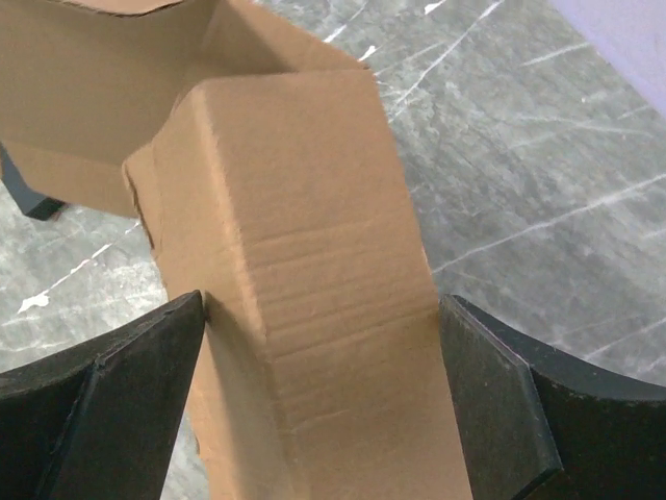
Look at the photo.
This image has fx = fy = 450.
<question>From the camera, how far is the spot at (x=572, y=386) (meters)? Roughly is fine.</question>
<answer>About 0.07 m.</answer>
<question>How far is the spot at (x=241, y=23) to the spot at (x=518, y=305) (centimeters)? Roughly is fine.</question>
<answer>About 33 cm.</answer>
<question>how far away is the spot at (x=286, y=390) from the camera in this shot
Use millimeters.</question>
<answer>About 125 mm.</answer>
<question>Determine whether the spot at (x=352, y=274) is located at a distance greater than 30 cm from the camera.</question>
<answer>Nope.</answer>
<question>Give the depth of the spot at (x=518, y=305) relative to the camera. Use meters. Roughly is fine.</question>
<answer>About 0.39 m.</answer>
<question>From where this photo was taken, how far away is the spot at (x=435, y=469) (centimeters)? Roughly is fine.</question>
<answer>About 14 cm.</answer>
